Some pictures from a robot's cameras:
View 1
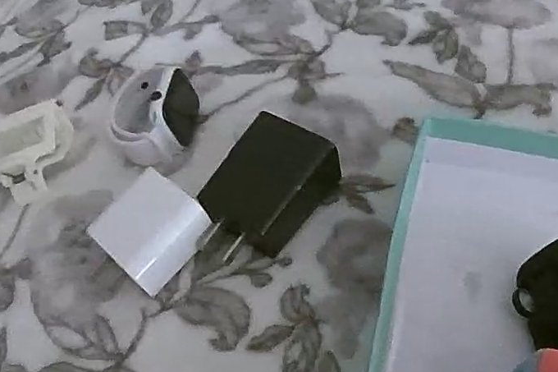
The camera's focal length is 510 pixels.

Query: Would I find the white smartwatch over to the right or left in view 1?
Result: Left
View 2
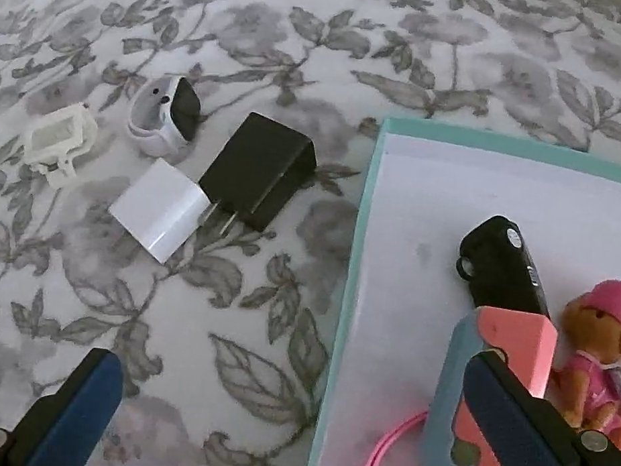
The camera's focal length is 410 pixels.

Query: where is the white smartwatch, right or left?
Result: Left
